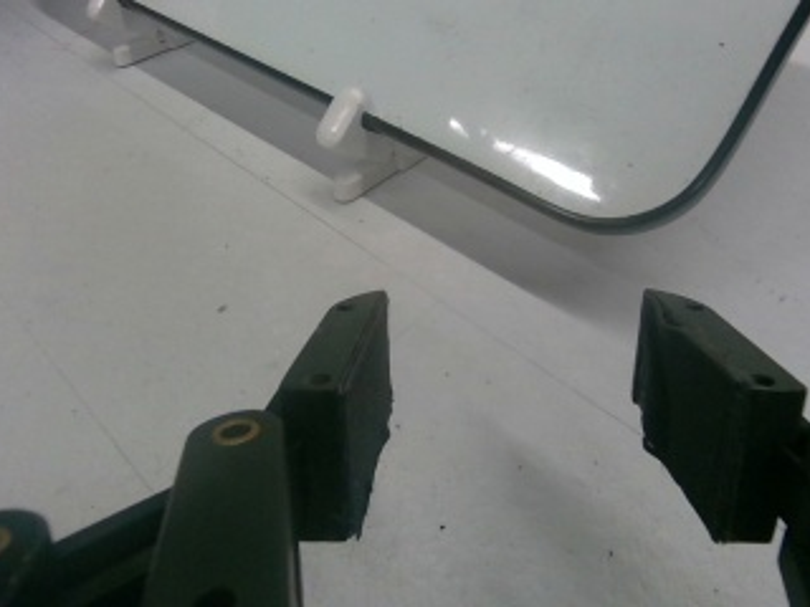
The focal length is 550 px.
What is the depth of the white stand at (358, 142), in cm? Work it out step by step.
Actual size ≈ 3.4 cm
Endpoints: (334, 100), (380, 181)
Size in pixels = √((380 − 334)² + (181 − 100)²) = 93 px
Depth = focal length × actual size ÷ size in pixels = 550 × 3.4 ÷ 93 = 20.1 cm
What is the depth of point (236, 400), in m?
0.153
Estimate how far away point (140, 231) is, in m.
0.199
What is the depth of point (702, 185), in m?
0.142
